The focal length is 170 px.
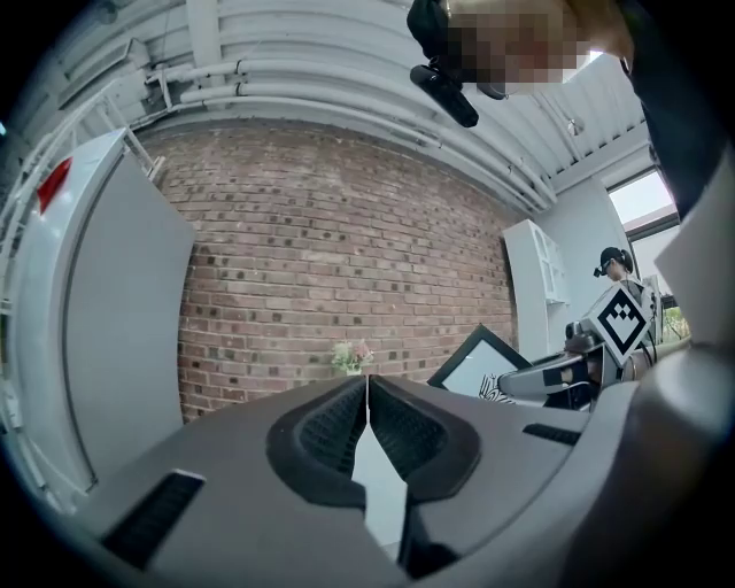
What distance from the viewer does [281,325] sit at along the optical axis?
2.400 feet

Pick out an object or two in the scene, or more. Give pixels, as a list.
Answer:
- grey cabinet (121, 334)

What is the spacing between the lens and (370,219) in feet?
3.238

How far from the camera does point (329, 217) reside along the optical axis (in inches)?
35.57

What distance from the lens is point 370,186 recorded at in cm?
104.3

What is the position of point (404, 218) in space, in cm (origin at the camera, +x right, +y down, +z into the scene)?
(23.7, -47.5, 107.7)

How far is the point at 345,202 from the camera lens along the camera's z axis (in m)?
0.956

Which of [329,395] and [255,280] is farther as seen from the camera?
[255,280]

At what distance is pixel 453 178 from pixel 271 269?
5.684ft

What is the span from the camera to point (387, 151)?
1.190 metres

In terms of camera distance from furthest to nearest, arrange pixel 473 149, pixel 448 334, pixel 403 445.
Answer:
pixel 473 149
pixel 448 334
pixel 403 445

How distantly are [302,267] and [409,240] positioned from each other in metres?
0.657

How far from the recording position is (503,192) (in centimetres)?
179.4

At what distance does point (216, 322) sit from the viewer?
2.087 ft

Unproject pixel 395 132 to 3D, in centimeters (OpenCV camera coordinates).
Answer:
(23.7, -138.8, 120.0)

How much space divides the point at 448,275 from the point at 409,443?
118.8 cm

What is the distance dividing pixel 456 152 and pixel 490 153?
0.431 metres

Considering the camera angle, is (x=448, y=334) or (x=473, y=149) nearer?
(x=448, y=334)
